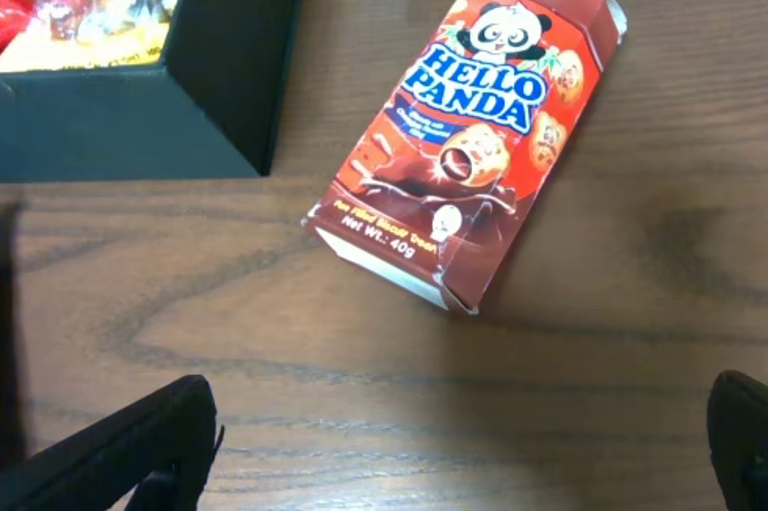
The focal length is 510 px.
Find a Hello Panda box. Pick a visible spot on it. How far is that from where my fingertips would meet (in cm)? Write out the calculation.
Where the fingertips would meet: pixel (452, 413), depth ≈ 9.5 cm
Hello Panda box: pixel (474, 121), depth ≈ 18.8 cm
Ahead = object depth - fingertip depth = 18.8 - 9.5 = 9.3 cm
Right of the fingertips ≈ 0.8 cm
Down from the fingertips ≈ -7.4 cm
Distance = √(ahead² + right² + down²) = √(9.3² + 0.8² + (-7.4)²) = 11.9 cm
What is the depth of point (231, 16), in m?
0.20
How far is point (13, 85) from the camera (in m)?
0.17
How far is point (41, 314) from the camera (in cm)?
22.0
